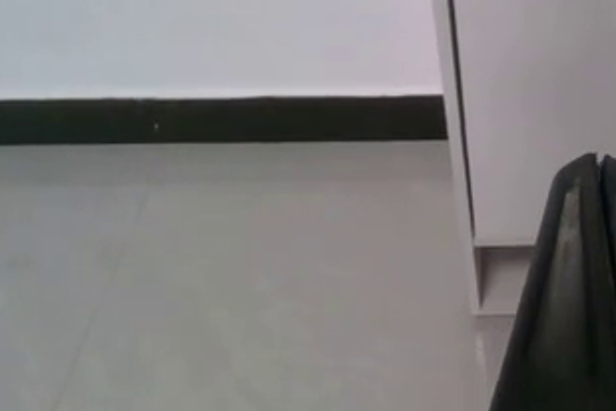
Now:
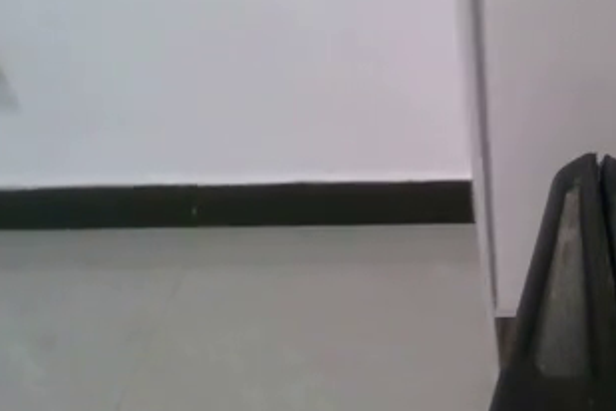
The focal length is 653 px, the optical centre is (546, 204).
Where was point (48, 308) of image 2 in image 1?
[5, 230]
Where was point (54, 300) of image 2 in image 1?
[10, 221]
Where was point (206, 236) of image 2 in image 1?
[168, 153]
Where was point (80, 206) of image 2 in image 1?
[29, 121]
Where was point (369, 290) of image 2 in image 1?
[343, 212]
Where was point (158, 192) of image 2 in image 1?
[112, 107]
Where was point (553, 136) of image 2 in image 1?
[529, 59]
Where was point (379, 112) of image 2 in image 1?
[346, 21]
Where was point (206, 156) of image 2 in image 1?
[160, 68]
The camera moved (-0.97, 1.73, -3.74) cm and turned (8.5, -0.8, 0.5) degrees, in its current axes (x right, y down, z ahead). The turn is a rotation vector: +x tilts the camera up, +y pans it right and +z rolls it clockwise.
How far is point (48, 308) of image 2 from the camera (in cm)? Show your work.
Same point in image 1: (5, 230)
Lens distortion: too large to triangulate
Depth ≈ 68.8 cm
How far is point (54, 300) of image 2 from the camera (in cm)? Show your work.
Same point in image 1: (10, 221)
Lens distortion: too large to triangulate
Depth ≈ 69.3 cm
